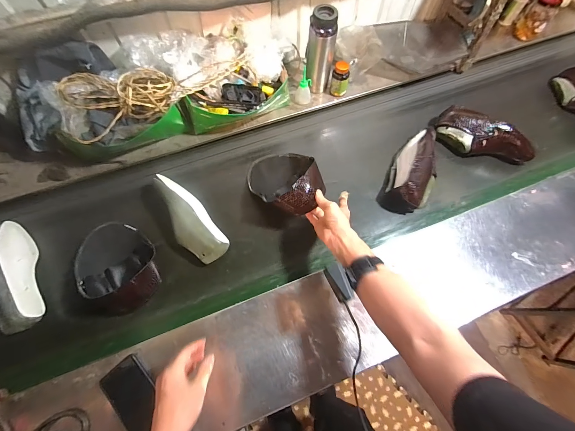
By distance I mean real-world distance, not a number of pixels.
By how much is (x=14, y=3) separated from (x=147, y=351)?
78.2cm

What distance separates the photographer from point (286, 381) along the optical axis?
54.8 centimetres

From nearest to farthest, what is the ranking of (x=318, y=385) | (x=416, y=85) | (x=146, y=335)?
(x=318, y=385)
(x=146, y=335)
(x=416, y=85)

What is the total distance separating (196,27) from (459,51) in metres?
0.856

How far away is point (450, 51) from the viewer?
0.937 meters

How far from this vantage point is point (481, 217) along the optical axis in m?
0.702

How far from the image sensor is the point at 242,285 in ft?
2.124

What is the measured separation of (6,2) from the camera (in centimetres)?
55.5

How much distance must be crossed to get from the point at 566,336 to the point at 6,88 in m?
2.158

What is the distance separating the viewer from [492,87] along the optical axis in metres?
1.029

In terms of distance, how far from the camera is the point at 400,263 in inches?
31.61

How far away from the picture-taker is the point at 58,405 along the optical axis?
0.551m

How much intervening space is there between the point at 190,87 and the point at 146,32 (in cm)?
17.8

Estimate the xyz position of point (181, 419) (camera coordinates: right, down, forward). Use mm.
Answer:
(-153, 295, 386)

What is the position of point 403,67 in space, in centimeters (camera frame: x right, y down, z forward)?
(39.2, -50.1, 90.4)

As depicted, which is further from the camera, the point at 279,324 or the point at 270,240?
the point at 270,240

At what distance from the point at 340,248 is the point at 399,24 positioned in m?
0.899

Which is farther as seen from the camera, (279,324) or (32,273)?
(32,273)

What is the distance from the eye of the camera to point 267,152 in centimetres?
81.1

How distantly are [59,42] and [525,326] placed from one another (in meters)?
1.894

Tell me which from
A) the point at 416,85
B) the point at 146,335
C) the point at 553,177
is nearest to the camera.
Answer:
the point at 146,335

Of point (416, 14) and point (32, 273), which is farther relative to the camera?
point (416, 14)

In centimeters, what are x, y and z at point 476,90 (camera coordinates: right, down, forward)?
(73.9, -49.1, 104.5)
